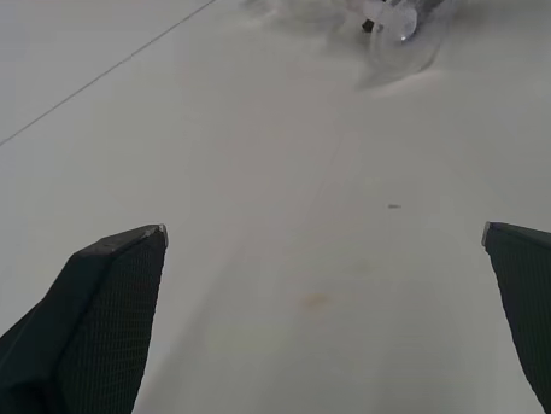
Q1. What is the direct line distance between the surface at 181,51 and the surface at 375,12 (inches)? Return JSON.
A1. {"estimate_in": 5.7}

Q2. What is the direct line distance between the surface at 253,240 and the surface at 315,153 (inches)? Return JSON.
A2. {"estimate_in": 2.7}

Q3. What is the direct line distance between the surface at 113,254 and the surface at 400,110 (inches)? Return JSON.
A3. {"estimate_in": 9.4}

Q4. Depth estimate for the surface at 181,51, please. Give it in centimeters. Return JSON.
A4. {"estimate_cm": 35.7}

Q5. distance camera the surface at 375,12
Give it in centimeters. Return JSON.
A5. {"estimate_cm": 30.4}

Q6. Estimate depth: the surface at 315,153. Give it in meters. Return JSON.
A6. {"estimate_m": 0.256}

